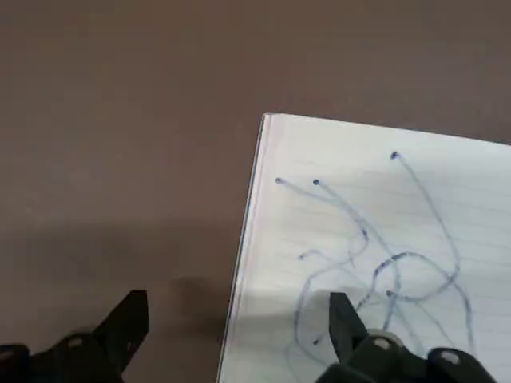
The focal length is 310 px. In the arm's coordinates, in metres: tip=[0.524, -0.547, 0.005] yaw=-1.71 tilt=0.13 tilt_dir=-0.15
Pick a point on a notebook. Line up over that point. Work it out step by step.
Notebook: pixel (389, 217)
Where the gripper would land: (240, 294)
Error right in the picture ≈ 0.073 m
Error up in the picture ≈ 0.040 m
Picture right, in the arm's axes = (cos(yaw), sin(yaw)) = (cos(-1.71), sin(-1.71)) = (-0.139, -0.990)
Picture up, in the arm's axes = (-sin(yaw), cos(yaw)) = (0.990, -0.139)
Move = error right × picture right + error up × picture up = 0.073 × (-0.139, -0.990) + 0.040 × (0.990, -0.139) = (0.029, -0.078) m
Goal = tip + move = (0.524, -0.547) + (0.029, -0.078) = (0.553, -0.625) m
Distance to move = √(0.029² + (-0.078)²) = 0.083 m
Lined up before moving (within 0.02 m)? 0.083 ≥ 0.02, so no
